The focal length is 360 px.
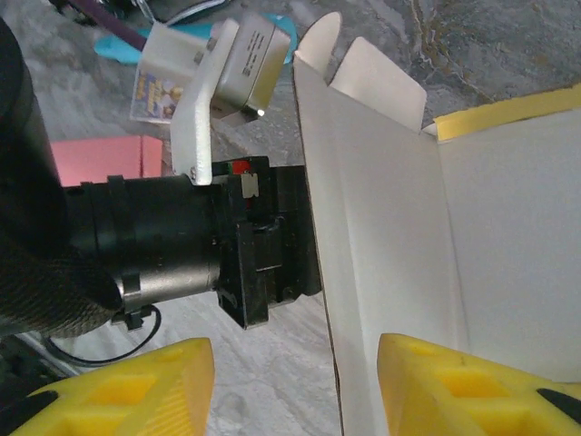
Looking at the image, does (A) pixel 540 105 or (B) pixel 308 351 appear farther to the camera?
(B) pixel 308 351

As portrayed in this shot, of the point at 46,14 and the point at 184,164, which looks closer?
the point at 184,164

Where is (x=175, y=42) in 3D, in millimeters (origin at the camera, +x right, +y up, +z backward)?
(-55, 84, -167)

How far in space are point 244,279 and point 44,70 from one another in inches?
19.18

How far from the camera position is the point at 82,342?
0.422 meters

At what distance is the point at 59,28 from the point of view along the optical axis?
1.449ft

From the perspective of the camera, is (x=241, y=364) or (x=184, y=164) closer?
(x=184, y=164)

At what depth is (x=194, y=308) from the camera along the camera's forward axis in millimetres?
364

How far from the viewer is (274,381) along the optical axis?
0.331m

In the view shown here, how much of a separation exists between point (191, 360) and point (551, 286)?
27.4cm

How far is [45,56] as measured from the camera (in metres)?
0.450

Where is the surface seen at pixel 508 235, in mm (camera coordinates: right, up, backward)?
(162, -13, -263)

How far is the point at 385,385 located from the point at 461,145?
0.780 ft

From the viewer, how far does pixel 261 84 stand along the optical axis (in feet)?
0.519

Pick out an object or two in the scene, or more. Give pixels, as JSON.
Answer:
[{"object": "white inner wall", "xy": [381, 226]}]

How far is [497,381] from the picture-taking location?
0.216 ft

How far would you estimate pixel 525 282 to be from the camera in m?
0.259

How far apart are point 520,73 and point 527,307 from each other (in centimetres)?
17.4
